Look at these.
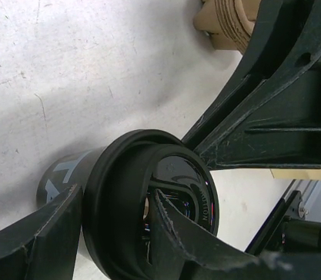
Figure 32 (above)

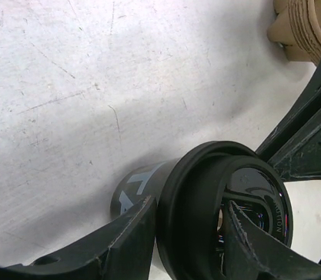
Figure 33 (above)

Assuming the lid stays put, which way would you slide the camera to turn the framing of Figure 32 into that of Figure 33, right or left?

Left

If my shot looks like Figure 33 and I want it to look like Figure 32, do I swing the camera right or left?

Right

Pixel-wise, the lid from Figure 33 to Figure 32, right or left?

Left

